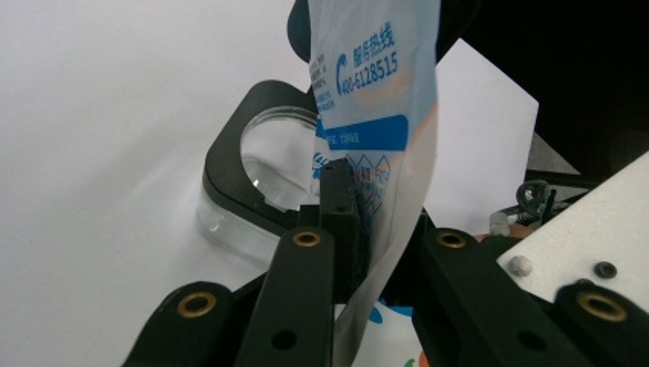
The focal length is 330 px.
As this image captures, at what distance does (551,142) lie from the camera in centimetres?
127.3

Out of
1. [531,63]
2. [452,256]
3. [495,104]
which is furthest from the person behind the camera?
[531,63]

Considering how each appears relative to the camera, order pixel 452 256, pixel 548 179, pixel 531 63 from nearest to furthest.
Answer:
1. pixel 452 256
2. pixel 531 63
3. pixel 548 179

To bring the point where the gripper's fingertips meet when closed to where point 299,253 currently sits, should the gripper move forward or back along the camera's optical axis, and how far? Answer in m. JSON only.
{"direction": "back", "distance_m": 0.044}

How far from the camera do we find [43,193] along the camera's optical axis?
0.183 meters

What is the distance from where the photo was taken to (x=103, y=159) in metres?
0.202

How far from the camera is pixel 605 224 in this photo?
89 mm

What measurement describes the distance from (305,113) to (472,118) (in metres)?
0.257

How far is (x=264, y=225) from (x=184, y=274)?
79 millimetres

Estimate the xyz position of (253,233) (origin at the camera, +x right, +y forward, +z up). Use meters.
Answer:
(-0.047, 0.219, -0.033)

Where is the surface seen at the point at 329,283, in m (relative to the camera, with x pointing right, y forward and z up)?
(0.001, 0.061, -0.018)

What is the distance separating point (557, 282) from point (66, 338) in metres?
0.210

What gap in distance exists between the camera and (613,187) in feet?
0.304

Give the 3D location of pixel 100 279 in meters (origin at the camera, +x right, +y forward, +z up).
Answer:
(-0.121, 0.178, -0.051)

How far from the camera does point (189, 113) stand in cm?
23.7

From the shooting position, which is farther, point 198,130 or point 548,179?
point 548,179

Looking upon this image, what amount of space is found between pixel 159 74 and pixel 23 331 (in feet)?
0.568

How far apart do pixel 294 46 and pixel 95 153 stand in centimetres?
13.9

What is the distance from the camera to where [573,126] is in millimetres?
1149

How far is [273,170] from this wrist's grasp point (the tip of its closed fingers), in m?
0.141

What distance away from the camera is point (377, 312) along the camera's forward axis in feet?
0.759

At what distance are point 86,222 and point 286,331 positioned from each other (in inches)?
7.34

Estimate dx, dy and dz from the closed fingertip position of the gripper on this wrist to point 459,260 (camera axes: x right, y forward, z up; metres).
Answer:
(0.018, -0.047, -0.008)

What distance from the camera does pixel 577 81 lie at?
97.0cm

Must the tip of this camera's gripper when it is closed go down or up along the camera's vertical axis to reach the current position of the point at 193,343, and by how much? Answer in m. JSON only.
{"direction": "down", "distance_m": 0.017}

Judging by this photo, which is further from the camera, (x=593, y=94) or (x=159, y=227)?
(x=593, y=94)

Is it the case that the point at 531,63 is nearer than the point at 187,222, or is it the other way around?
the point at 187,222
